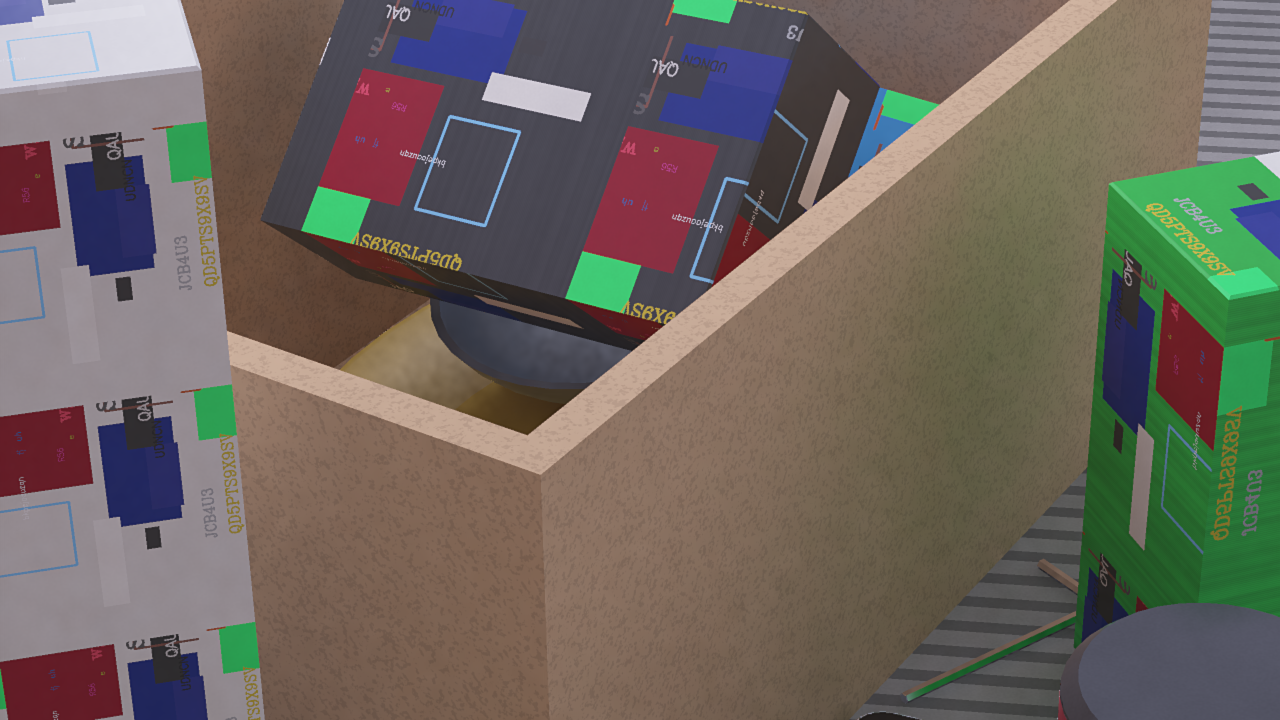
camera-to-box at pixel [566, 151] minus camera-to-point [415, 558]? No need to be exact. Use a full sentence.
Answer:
Measured from the camera, the box at pixel [566, 151] sits behind point [415, 558] by 15 centimeters.
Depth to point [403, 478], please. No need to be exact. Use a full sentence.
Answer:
In camera coordinates, point [403, 478] has a depth of 72 centimeters.
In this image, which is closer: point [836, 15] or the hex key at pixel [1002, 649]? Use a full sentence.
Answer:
Looking at point [836, 15] and the hex key at pixel [1002, 649], what sits nearer the lens is the hex key at pixel [1002, 649].
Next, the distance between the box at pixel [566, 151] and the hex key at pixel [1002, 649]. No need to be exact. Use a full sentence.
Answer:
The Euclidean distance from the box at pixel [566, 151] to the hex key at pixel [1002, 649] measures 20 centimeters.
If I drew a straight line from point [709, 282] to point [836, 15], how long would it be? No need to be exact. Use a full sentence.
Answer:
distance from point [709, 282] to point [836, 15] is roughly 23 centimeters
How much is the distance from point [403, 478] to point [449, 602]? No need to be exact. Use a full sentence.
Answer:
As the crow flies, point [403, 478] to point [449, 602] is 3 centimeters.
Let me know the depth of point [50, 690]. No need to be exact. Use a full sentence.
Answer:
The distance from the camera to point [50, 690] is 67 centimeters.
